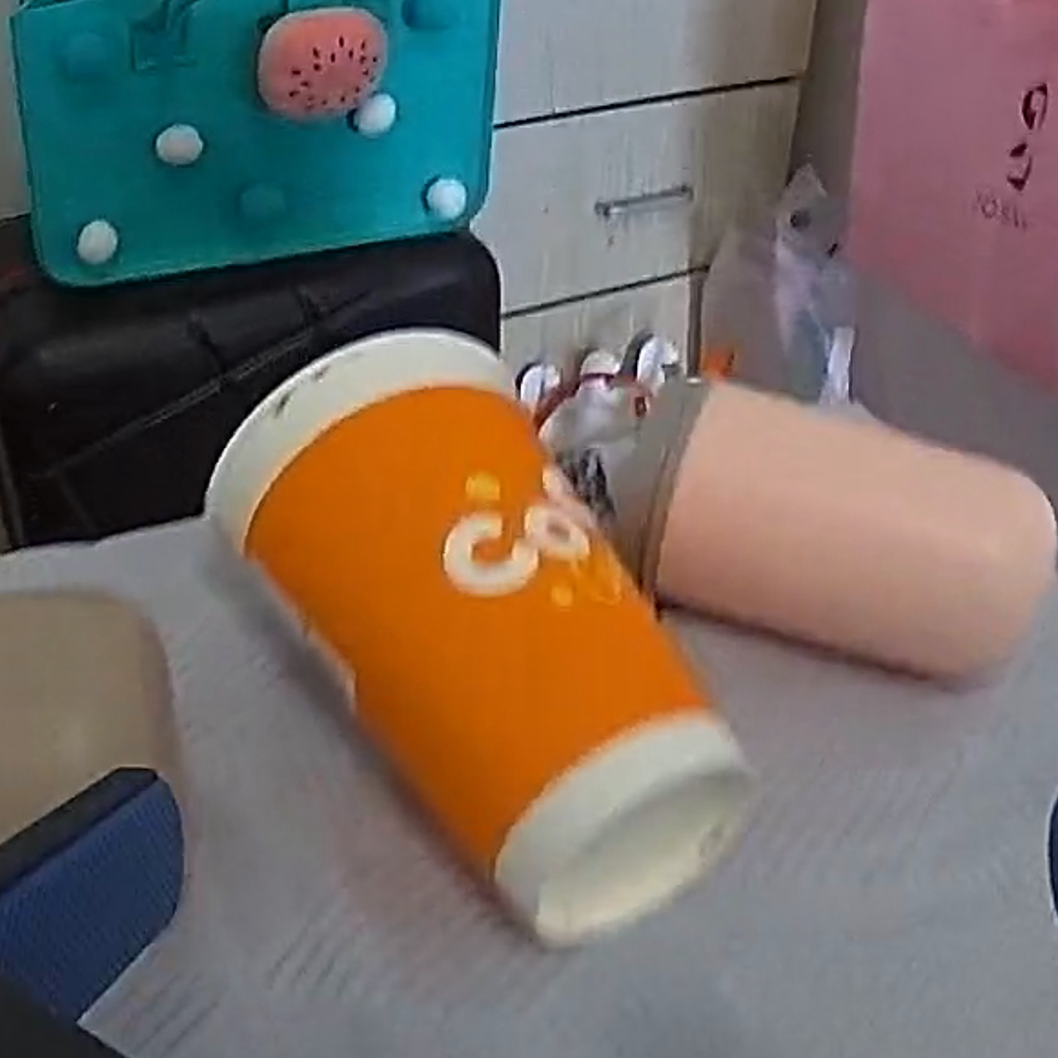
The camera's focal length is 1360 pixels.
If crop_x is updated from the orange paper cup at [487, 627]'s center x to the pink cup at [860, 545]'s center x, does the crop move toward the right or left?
Right.
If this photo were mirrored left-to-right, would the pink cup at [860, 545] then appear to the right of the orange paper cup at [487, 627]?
No.
